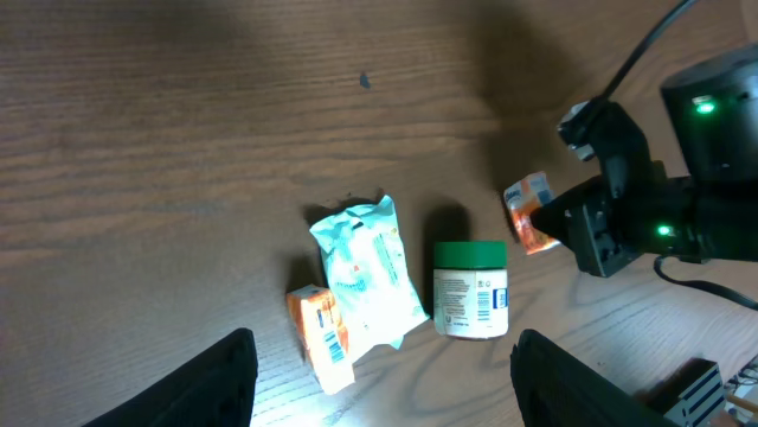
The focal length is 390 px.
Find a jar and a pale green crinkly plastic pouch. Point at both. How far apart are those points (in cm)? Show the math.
Jar: pixel (469, 261), depth ≈ 33.0 cm
Pale green crinkly plastic pouch: pixel (357, 235), depth ≈ 32.7 cm
Difference across the image ≈ 9.9 cm
Depth difference = 33.0 - 32.7 = 0.3 cm
Distance = √(difference across the image² + depth difference²) = √(9.9² + 0.3²) = 9.9 cm
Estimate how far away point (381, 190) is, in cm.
36.6
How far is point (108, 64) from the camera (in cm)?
28.1
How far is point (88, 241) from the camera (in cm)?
26.9
